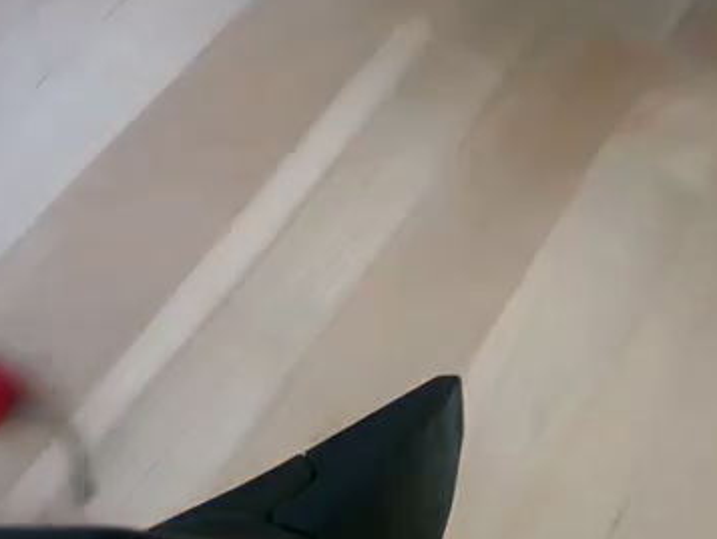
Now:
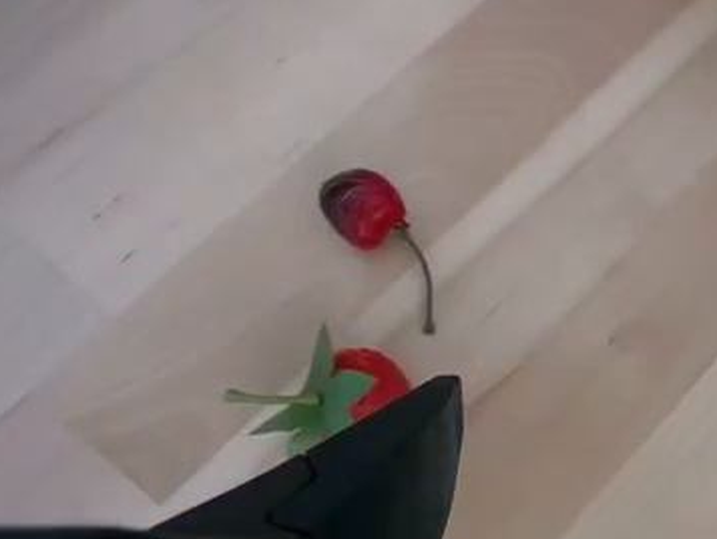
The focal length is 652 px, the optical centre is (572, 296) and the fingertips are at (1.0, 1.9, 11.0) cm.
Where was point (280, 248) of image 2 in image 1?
out of view
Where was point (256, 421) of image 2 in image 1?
out of view
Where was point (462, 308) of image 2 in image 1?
[124, 462]
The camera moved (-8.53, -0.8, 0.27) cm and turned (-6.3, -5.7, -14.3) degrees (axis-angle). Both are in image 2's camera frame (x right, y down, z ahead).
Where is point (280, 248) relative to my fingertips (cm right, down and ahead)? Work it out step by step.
In image 1: out of view, so can't triangulate
Depth by eye ≈ 19.5 cm
Right of the camera = (x − centre x) × depth / focal length = (280 − 572) × 19.5 / 652 = -8.7 cm
Down from the camera = (y − centre y) × depth / focal length = (248 − 296) × 19.5 / 652 = -1.4 cm
From the fingertips = (right, down, depth) − fingertips = (-8.7, -1.4, 19.5) − (1.0, 1.9, 11.0) = (-9.7, -3.3, 8.5) cm
Between the fingers? no
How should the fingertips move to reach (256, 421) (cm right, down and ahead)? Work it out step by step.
In image 1: out of view, so can't triangulate
Depth by eye ≈ 19.0 cm
Right of the camera = (x − centre x) × depth / focal length = (256 − 572) × 19.0 / 652 = -9.2 cm
Down from the camera = (y − centre y) × depth / focal length = (421 − 296) × 19.0 / 652 = 3.6 cm
From the fingertips = (right, down, depth) − fingertips = (-9.2, 3.6, 19.0) − (1.0, 1.9, 11.0) = (-10.2, 1.7, 8.0) cm
Between the fingers? no
